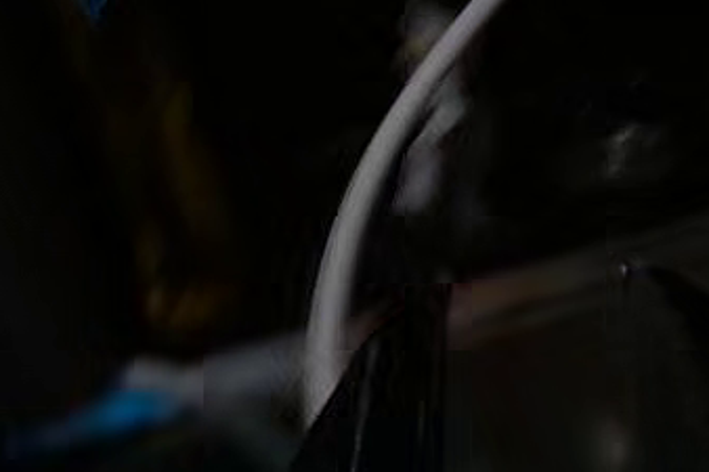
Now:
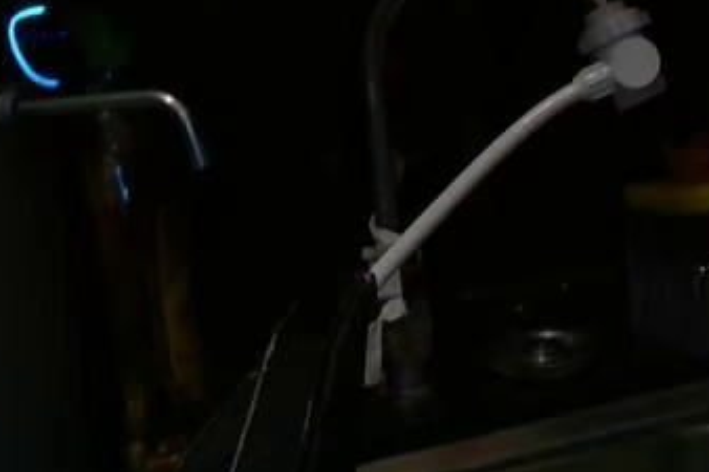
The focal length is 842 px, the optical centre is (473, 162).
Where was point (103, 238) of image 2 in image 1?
[77, 52]
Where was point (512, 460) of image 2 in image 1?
[597, 285]
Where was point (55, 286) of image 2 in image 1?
[22, 115]
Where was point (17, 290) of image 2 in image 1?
out of view
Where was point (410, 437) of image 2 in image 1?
[474, 266]
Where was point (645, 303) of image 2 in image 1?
out of view
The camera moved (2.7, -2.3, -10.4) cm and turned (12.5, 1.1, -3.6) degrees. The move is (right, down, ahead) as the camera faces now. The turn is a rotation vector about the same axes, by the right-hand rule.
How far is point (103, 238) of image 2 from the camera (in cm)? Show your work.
Same point in image 1: (77, 52)
Lens distortion: small
With the camera's turn undone = (77, 52) rotated by (-12.5, -1.1, 3.6) degrees = (62, 211)
Parallax in x = 62 − 103 = -41 px
Pixels from centre = 62 − 473 = -411 px
Depth = (focal length × move right − pixels from centre × move ahead) / parallax = (842 × 2.7 − (-411) × (-10.4)) / (-41) = (2273.4 − 4274.4) / (-41) = -2001 / (-41) = 48.8 cm
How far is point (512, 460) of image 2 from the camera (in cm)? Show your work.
Same point in image 1: (597, 285)
Lens distortion: small
With the camera's turn undone = (597, 285) rotated by (-12.5, -1.1, 3.6) degrees = (573, 489)
Parallax in x = 573 − 512 = 61 px
Pixels from centre = 573 − 473 = 100 px
Depth = (focal length × move right − pixels from centre × move ahead) / parallax = (842 × 2.7 − 100 × (-10.4)) / 61 = (2273.4 − (-1040)) / 61 = 3313.4 / 61 = 54.3 cm
